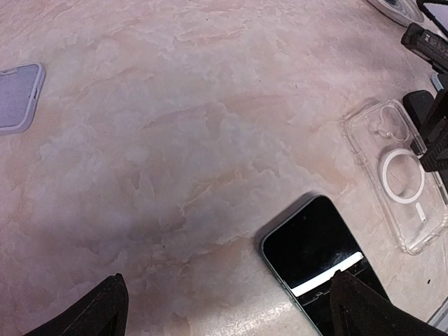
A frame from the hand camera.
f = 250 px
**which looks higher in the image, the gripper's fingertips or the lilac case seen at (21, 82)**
the lilac case seen at (21, 82)

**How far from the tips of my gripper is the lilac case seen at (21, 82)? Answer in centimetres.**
~26.5 cm

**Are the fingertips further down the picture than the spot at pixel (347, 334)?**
no

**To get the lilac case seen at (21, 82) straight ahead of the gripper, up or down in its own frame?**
up

